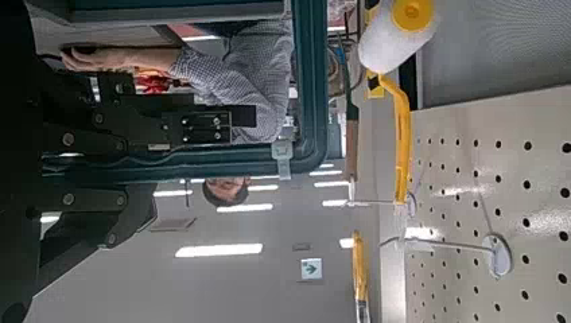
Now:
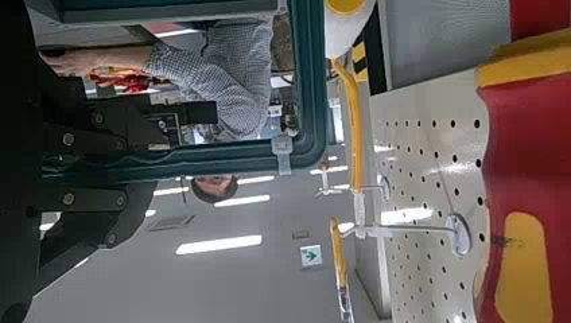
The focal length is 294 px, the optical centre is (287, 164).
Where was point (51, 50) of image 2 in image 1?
[87, 47]
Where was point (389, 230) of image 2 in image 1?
[430, 245]
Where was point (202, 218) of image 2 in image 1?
[203, 222]
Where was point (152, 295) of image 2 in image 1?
[149, 296]
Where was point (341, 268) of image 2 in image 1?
[361, 281]
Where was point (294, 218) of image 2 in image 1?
[296, 229]
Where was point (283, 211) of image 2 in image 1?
[286, 222]
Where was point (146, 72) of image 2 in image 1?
[170, 74]
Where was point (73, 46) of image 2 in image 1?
[105, 44]
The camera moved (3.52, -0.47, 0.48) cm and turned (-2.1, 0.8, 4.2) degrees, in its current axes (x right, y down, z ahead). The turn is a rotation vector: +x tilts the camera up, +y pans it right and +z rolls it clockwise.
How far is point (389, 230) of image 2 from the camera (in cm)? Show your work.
Match in image 1: (430, 245)
Lens distortion: small
With the camera's turn undone = (430, 245) rotated by (2.1, -0.8, -4.2) degrees = (429, 223)
Parallax in x = 429 - 389 = 40 px
Pixels from centre = 429 - 287 = 142 px
Depth = (focal length × move right - pixels from centre × move ahead) / parallax = (294 × 3.52 - 142 × 0.48) / 40 = (1034.88 - 68.16) / 40 = 966.72 / 40 = 24.2 cm
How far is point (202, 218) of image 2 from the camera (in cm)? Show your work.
Match in image 1: (203, 222)
Lens distortion: small
With the camera's turn undone = (203, 222) rotated by (2.1, -0.8, -4.2) degrees = (203, 217)
Parallax in x = 203 - 202 = 1 px, too small to triangulate
Depth by eye ≈ 417.7 cm
